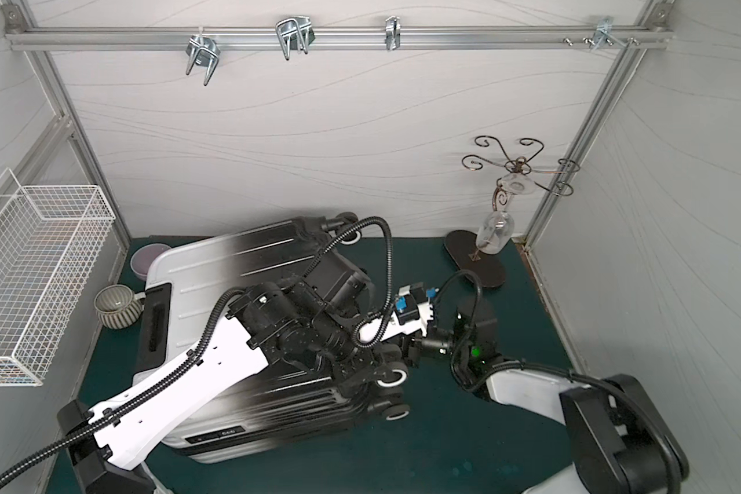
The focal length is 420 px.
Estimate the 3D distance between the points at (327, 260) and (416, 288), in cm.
30.3
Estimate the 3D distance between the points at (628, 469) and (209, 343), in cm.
46.8
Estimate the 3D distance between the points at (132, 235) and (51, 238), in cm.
45.5
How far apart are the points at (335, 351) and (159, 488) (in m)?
0.265
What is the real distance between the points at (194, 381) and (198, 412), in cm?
3.8
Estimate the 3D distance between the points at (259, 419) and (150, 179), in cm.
73.0
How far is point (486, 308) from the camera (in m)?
0.714
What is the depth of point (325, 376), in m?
0.638
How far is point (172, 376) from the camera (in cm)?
42.6
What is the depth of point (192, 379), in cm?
43.4
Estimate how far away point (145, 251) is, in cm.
112.6
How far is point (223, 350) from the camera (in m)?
0.446
